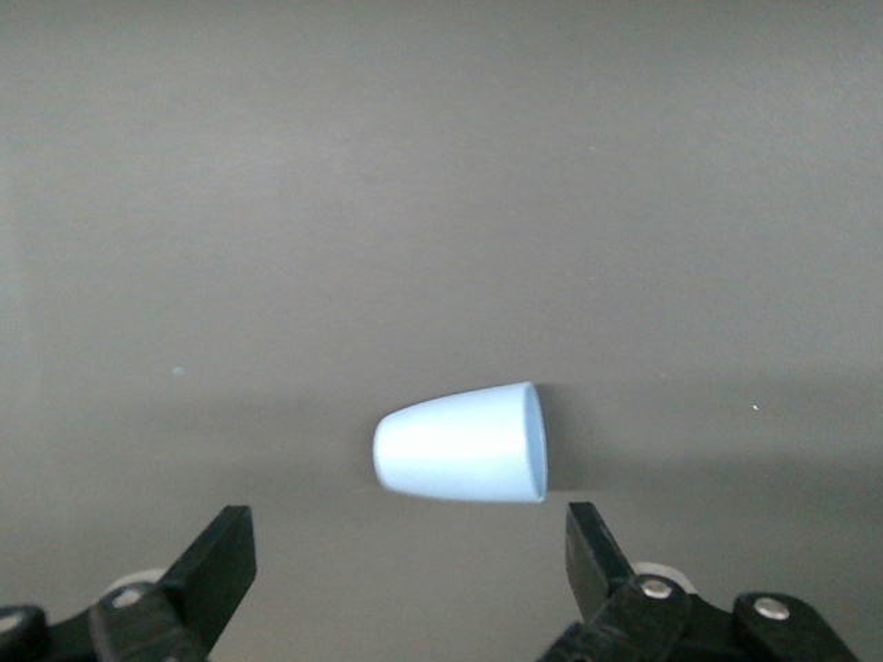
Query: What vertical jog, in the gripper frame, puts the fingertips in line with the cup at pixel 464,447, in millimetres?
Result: down by 22 mm
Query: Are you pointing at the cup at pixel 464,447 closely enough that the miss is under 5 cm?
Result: yes
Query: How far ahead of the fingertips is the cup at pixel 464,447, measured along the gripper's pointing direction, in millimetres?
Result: around 168 mm
